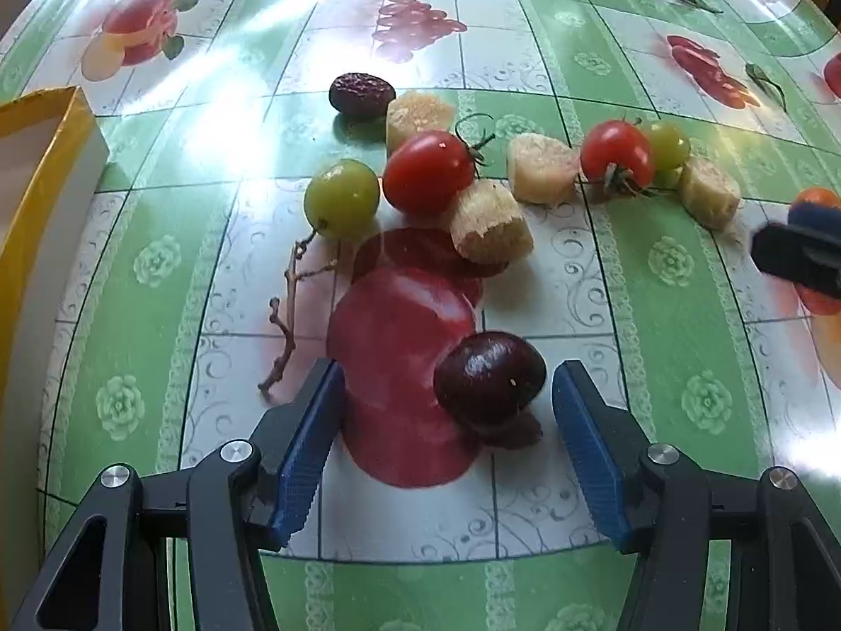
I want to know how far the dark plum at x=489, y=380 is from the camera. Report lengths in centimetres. 10.8
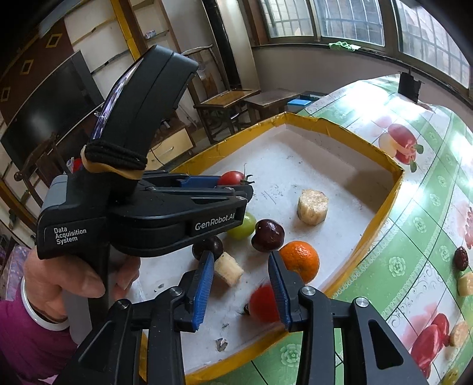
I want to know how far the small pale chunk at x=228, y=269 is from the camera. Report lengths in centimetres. 13.9
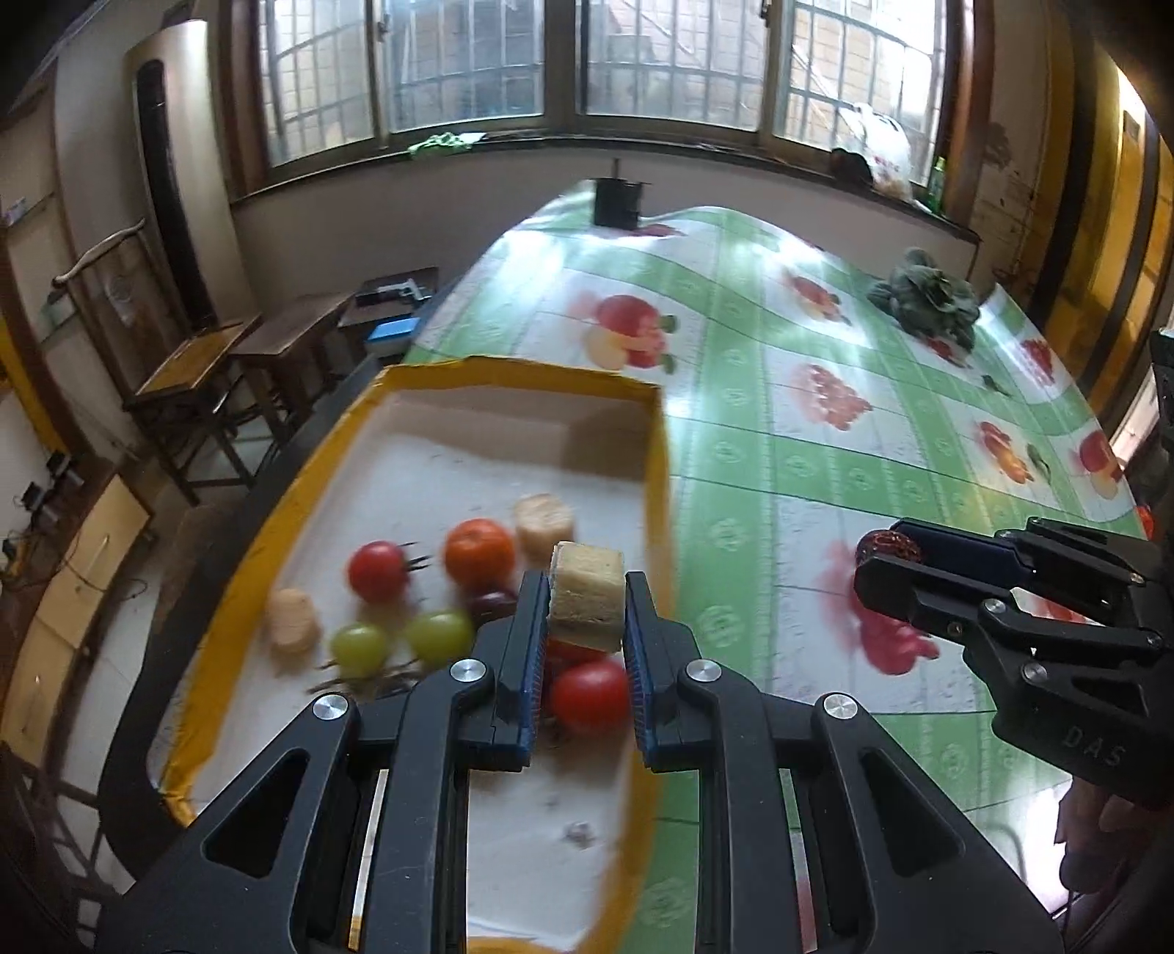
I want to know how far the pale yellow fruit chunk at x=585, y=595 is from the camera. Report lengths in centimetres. 10.6
